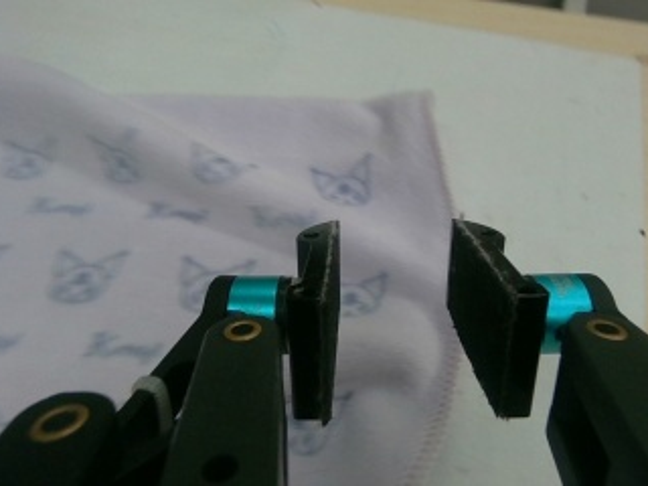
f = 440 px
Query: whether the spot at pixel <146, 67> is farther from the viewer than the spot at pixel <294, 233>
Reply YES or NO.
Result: YES.
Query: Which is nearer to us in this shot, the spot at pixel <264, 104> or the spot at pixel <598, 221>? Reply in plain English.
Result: Looks like the spot at pixel <598, 221>.
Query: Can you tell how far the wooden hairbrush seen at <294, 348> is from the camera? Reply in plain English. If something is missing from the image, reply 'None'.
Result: None
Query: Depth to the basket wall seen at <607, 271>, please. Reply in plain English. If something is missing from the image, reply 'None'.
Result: None
